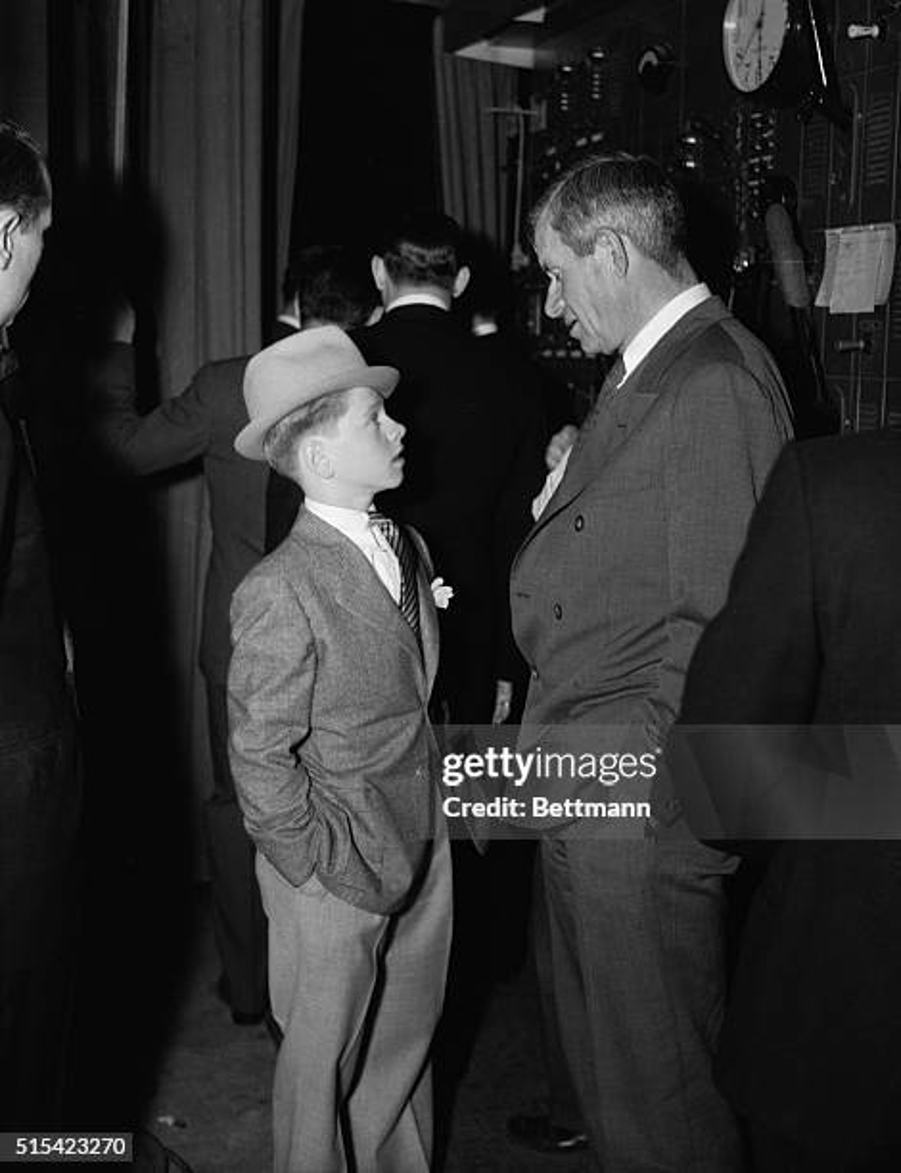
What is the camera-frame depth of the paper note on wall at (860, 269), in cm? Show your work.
Opposite edges: (855, 225), (854, 315)
Actual size across the line of sight ≈ 19.5 cm
Size in the image = √((855 - 854)² + (315 - 225)²) = 90 px
Focal length ≈ 1350 px
Depth = focal length × actual size / size in the image = 1350 × 19.5 / 90 = 292.5 cm
